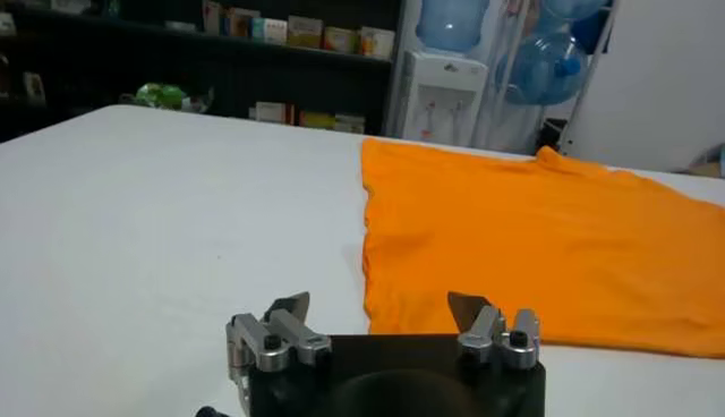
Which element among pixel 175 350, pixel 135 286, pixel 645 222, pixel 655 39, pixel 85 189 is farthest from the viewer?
pixel 655 39

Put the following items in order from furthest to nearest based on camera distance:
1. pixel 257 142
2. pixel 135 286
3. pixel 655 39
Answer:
pixel 655 39, pixel 257 142, pixel 135 286

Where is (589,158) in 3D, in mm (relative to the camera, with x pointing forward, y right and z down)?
(2015, 1220, -294)

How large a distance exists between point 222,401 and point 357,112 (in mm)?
1741

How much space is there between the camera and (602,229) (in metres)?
0.450

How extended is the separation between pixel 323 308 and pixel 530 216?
1.000ft

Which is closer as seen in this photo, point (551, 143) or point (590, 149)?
point (551, 143)

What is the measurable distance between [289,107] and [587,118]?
1518mm

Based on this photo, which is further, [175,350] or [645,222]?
[645,222]

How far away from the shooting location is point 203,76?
1.755m

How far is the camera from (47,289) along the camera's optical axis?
258 millimetres

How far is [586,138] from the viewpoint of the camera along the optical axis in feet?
6.452

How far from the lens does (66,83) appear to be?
164.4 cm

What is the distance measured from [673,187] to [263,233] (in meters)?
0.702

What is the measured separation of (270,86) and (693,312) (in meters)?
1.779

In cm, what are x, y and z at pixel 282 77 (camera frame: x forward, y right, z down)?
(176.5, -39.6, -63.8)

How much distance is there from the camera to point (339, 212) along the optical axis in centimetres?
41.1

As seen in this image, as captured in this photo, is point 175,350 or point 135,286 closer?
point 175,350

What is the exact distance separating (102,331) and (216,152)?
0.335m

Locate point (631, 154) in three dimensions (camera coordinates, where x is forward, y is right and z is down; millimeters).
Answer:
(2011, 1449, -313)

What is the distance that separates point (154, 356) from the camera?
0.221 m

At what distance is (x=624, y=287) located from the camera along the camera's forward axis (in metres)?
0.345

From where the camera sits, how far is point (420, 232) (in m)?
0.387
